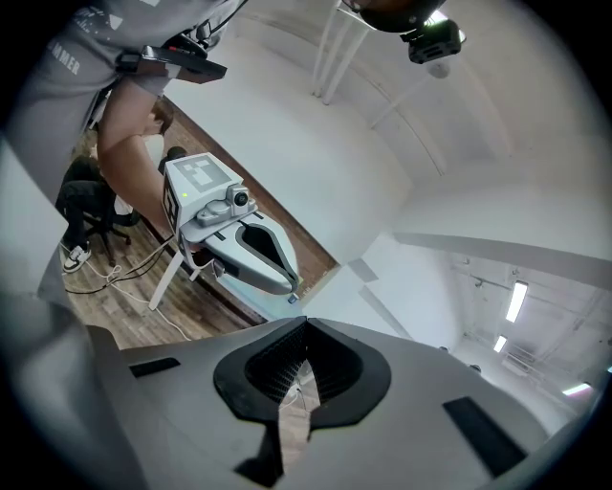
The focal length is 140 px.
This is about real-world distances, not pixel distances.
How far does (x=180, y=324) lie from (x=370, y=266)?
6.548 ft

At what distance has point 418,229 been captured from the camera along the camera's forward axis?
1.252m

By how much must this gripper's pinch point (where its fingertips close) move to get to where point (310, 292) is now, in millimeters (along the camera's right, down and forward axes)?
(62, 548, 1694)

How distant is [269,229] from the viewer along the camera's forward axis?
0.179m

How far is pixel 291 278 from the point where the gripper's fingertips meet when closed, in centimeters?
5.1

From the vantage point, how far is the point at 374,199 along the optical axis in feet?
5.564

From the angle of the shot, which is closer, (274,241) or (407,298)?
(274,241)

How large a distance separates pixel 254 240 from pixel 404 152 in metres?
2.304

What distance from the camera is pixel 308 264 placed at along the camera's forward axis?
5.897 feet

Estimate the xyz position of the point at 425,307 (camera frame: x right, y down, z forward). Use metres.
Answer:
(2.233, 1.168, 2.139)

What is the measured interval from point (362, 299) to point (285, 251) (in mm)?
2126

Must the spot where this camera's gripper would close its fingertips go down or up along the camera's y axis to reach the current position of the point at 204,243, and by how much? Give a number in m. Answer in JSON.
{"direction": "up", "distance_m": 0.055}

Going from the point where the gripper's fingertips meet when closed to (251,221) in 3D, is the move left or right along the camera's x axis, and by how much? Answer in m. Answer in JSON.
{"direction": "left", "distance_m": 0.063}

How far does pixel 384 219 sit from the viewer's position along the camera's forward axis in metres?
1.758

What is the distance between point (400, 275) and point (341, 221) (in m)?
1.219

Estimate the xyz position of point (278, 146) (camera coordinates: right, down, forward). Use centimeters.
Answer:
(-30.3, -109.6, 141.3)

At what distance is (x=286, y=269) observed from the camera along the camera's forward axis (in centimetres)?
15.5

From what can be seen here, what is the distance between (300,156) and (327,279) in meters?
1.478

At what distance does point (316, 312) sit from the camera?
5.514 feet

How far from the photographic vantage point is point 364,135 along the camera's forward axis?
5.137 feet

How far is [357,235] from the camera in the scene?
1.710 m

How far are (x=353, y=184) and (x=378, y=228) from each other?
613 mm

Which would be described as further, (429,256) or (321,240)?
(429,256)

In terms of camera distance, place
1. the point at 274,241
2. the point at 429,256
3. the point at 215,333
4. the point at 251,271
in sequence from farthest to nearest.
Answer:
the point at 429,256 → the point at 215,333 → the point at 274,241 → the point at 251,271

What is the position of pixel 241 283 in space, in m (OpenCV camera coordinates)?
(-0.461, 0.274, 0.966)

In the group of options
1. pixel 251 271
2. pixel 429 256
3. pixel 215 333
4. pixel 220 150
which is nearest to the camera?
pixel 251 271

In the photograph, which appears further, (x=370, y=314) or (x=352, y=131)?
(x=370, y=314)
